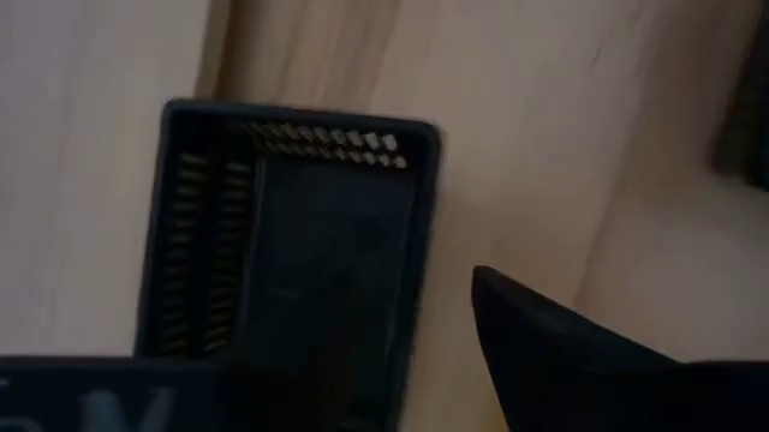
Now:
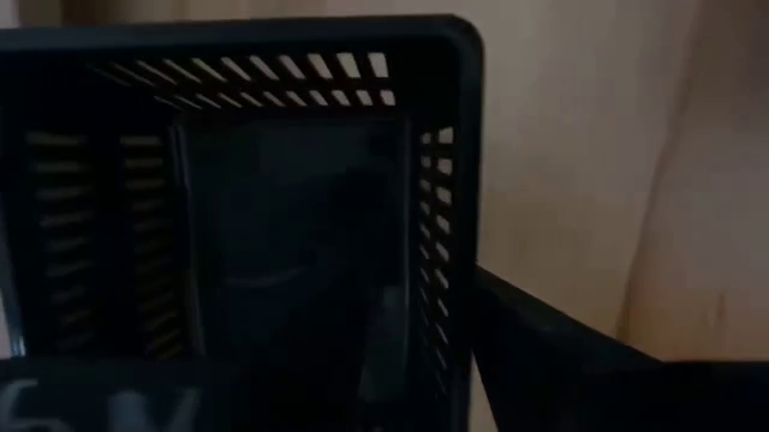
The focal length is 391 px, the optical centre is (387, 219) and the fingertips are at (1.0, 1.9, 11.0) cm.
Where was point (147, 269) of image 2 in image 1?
[224, 252]
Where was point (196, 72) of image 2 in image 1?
[281, 132]
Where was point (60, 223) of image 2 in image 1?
[183, 210]
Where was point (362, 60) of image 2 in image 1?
[380, 138]
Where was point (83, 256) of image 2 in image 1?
[189, 232]
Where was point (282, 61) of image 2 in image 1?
[332, 134]
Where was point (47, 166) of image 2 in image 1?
[186, 174]
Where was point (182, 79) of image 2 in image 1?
[271, 135]
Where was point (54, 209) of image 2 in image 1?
[182, 200]
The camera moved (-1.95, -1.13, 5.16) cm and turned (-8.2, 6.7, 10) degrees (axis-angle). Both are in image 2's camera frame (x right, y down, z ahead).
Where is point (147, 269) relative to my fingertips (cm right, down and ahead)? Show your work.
Match in image 1: (224, 252)
Lens distortion: small
Corrected for the turn = (224, 252) rotated by (8.2, -6.7, -10) degrees = (173, 230)
Disparity in y = 230 - 269 = -39 px
Pixels from centre = 230 - 219 = 11 px
Depth = (focal length · move down - pixels from centre · move ahead) / disparity = (391 · (-1.13) - 11 · 5.16) / (-39) = (-441.83 - 56.76) / (-39) = -498.59 / (-39) = 12.8 cm
Right of the camera = (x - centre x) · depth / focal length = (147 - 387) · 12.8 / 391 = -7.9 cm
Down from the camera = (y - centre y) · depth / focal length = (269 - 219) · 12.8 / 391 = 1.6 cm
From the fingertips = (right, down, depth) - fingertips = (-7.9, 1.6, 12.8) - (1.0, 1.9, 11.0) = (-8.9, -0.3, 1.8) cm
Between the fingers? no
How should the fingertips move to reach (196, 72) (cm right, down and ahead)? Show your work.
Match in image 1: (281, 132)
Lens distortion: small, but the point shifts too little to triangulate reliably
Depth by eye ≈ 9.7 cm
Right of the camera = (x - centre x) · depth / focal length = (196 - 387) · 9.7 / 391 = -4.7 cm
Down from the camera = (y - centre y) · depth / focal length = (72 - 219) · 9.7 / 391 = -3.6 cm
From the fingertips = (right, down, depth) - fingertips = (-4.7, -3.6, 9.7) - (1.0, 1.9, 11.0) = (-5.7, -5.5, -1.3) cm
Between the fingers? no
